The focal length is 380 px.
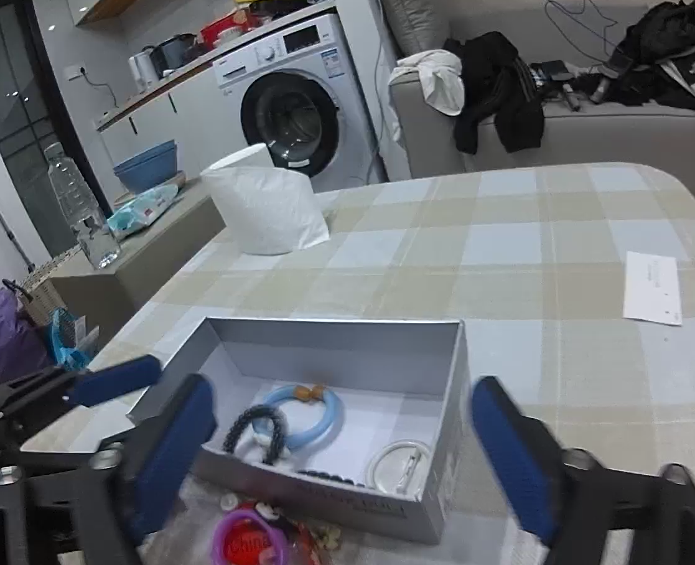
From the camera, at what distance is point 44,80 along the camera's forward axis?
1497 mm

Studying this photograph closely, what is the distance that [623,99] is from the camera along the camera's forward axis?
0.880 meters

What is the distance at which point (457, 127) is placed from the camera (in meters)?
1.075

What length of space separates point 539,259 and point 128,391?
329 millimetres

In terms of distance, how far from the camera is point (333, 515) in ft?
0.526

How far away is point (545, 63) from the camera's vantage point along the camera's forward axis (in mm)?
997

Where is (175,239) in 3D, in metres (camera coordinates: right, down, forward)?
(-0.282, -0.070, 0.583)

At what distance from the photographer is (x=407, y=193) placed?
0.508 m

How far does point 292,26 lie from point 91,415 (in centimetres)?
145.0

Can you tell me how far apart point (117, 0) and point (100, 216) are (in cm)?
226.5

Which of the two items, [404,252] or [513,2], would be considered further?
[513,2]

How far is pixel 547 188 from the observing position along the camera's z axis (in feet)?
1.331

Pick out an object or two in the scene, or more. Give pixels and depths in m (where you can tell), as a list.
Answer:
- purple bangle (249, 559)
- white tissue roll (265, 211): 0.457 m
- black coil bracelet (240, 422)
- open grey box (333, 341): 0.229 m
- white ring (399, 466)
- dark bead string (327, 476)

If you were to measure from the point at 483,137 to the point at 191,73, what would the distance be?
1391mm

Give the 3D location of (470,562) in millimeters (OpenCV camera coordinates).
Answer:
(58, 131, 138)

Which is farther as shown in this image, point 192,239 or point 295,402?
point 192,239

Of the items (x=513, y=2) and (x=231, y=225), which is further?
(x=513, y=2)

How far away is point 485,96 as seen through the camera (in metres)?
1.087
